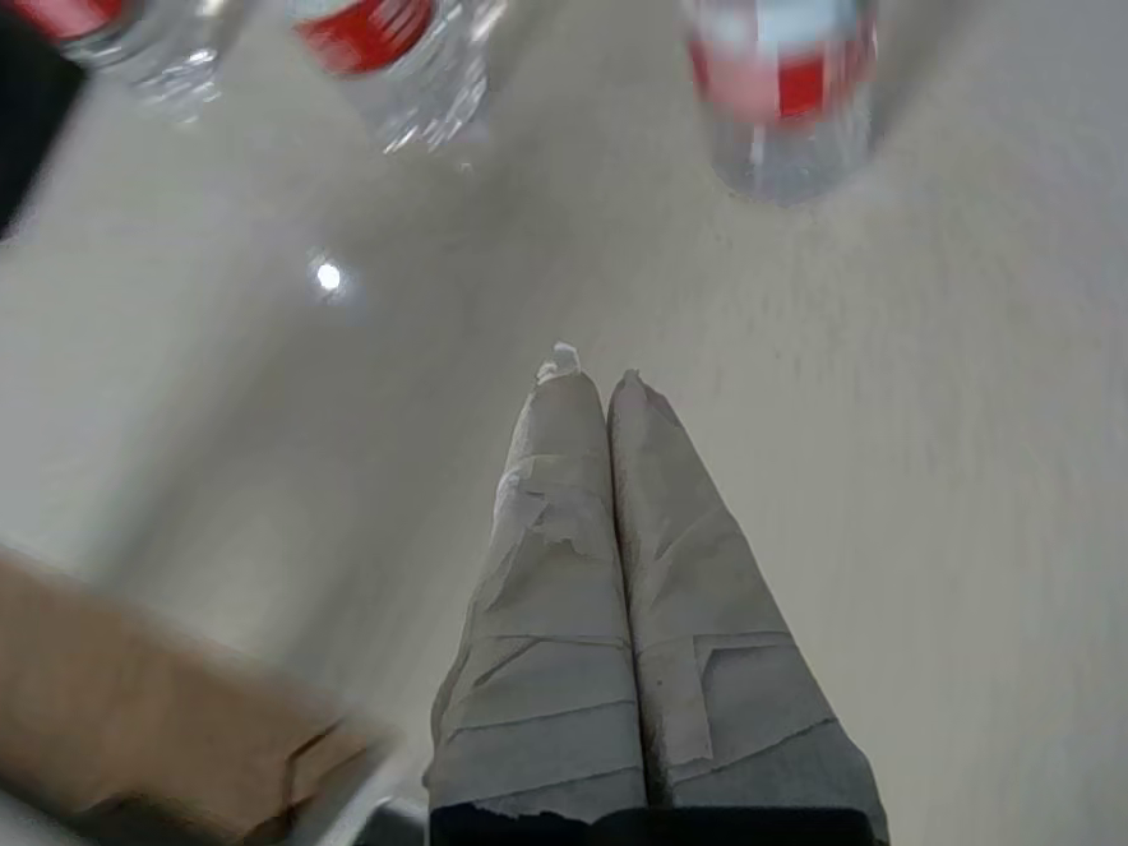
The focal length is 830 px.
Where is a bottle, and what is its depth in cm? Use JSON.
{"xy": [781, 52], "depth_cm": 25.1}
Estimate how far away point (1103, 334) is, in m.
0.285
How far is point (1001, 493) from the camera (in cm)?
28.2
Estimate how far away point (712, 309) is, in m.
0.336
